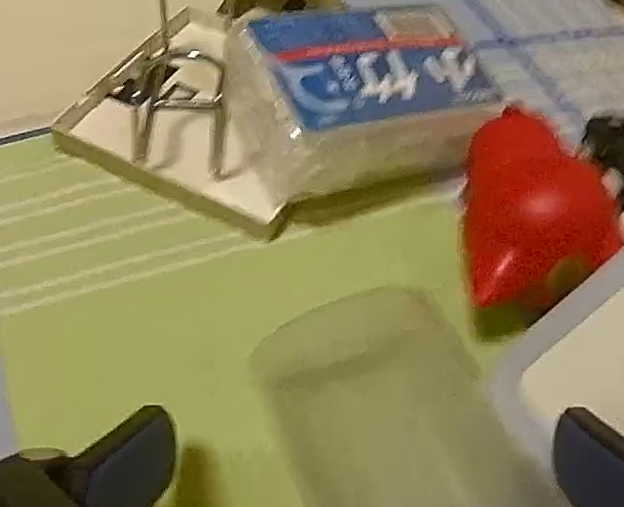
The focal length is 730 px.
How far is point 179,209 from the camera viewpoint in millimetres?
228

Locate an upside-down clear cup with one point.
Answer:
[402, 452]

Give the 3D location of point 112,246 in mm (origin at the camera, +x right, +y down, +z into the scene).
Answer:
(-61, -2, 215)

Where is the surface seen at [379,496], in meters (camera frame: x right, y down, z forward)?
(0.016, 0.060, 0.172)

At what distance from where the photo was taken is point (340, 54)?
21.7 centimetres

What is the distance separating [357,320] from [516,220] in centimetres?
5.3

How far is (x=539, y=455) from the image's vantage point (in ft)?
0.530

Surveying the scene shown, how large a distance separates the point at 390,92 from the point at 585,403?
0.108m

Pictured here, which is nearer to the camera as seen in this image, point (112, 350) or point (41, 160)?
point (112, 350)

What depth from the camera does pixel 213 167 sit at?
0.774 feet

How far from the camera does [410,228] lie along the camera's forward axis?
229 mm

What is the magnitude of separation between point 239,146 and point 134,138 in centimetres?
3.7

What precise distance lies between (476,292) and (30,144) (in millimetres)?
158

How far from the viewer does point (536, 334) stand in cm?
16.9

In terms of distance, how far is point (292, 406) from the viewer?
18.7 centimetres

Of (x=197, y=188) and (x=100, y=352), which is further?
(x=197, y=188)

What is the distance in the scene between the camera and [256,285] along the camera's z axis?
211mm

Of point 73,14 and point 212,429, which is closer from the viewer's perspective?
point 212,429
